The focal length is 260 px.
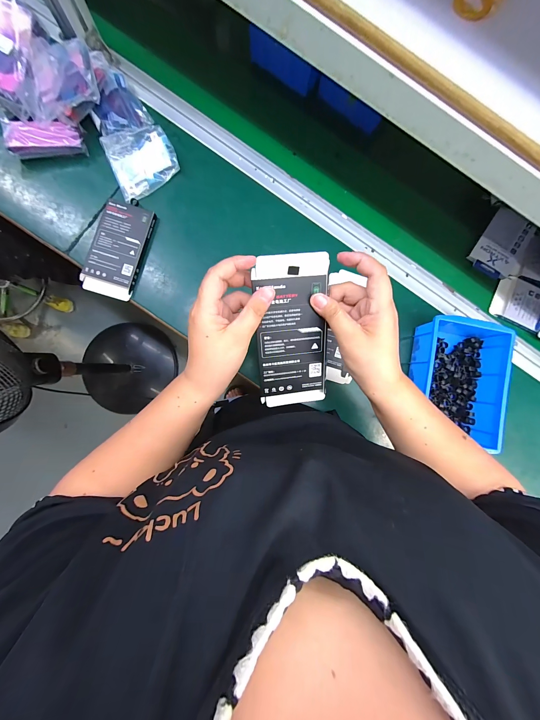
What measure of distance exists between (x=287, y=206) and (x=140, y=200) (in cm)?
24.4

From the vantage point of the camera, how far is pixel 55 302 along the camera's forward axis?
3.482 ft

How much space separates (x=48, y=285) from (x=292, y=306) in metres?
1.20

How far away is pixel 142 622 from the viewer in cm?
11.8

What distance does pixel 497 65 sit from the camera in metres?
0.25

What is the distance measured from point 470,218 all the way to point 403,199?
0.381 feet

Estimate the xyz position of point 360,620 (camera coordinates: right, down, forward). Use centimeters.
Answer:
(4.6, 13.2, 13.3)

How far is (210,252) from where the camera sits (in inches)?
17.89

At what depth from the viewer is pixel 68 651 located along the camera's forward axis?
10.9cm

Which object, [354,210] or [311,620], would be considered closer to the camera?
[311,620]

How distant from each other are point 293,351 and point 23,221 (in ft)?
1.61

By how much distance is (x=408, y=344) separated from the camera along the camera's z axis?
46.7cm

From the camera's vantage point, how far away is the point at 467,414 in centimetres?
45.4

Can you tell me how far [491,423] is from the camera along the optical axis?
1.375ft

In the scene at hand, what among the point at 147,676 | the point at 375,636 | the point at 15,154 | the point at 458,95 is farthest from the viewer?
the point at 15,154

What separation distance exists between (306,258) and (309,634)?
0.27 meters

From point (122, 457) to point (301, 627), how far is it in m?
0.20

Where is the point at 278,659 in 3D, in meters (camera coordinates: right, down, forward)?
(0.004, 0.136, 0.120)

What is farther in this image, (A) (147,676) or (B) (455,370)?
(B) (455,370)

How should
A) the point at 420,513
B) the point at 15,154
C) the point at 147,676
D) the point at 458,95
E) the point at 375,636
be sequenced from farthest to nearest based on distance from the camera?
the point at 15,154, the point at 458,95, the point at 420,513, the point at 375,636, the point at 147,676

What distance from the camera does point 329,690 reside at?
0.379ft

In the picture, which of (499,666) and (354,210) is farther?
(354,210)

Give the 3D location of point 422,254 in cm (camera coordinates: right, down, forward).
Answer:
(28.0, -19.5, 48.5)
